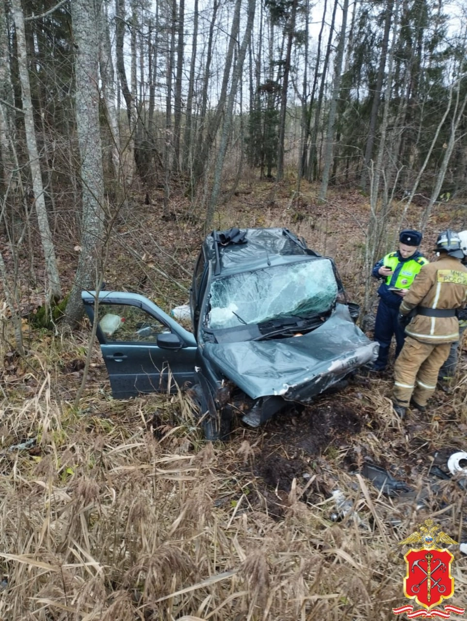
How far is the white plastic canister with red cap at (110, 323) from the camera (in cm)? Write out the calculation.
Endpoints: (118, 315), (103, 333)
Physical span ~ 24.8 cm
Span in pixels = sqrt((118 - 103)**2 + (333 - 315)**2) = 23 px
Focal length ~ 350 px
Depth = focal length * physical span / span in pixels = 350 * 24.8 / 23 = 377.4 cm
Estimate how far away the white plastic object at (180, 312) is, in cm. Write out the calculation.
Endpoints: (170, 312), (190, 312)
Physical span ~ 29.9 cm
Span in pixels = 190 - 170 = 20 px
Depth = focal length * physical span / span in pixels = 350 * 29.9 / 20 = 523.2 cm
